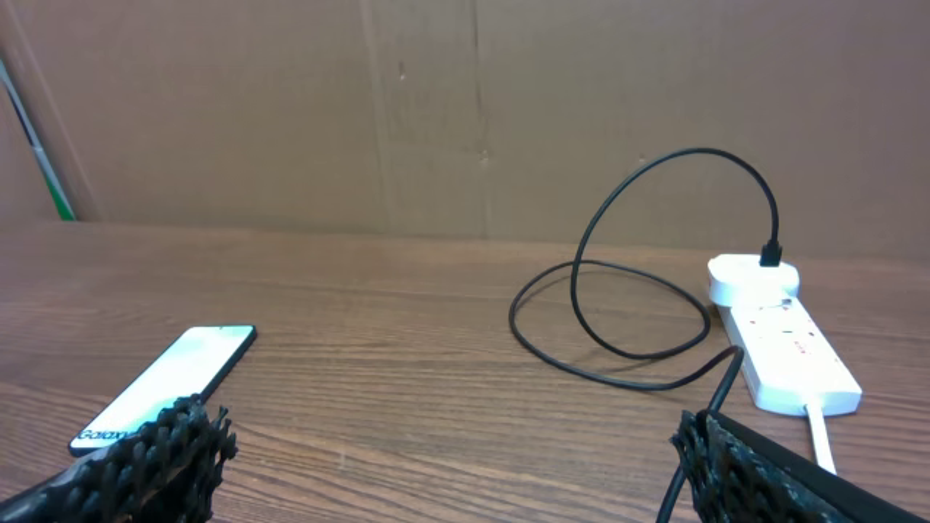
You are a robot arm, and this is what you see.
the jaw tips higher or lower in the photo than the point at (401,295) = lower
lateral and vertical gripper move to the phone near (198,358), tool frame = left: 24.2cm, then down: 18.9cm
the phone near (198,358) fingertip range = 41.5cm
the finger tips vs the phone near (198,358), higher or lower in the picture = lower
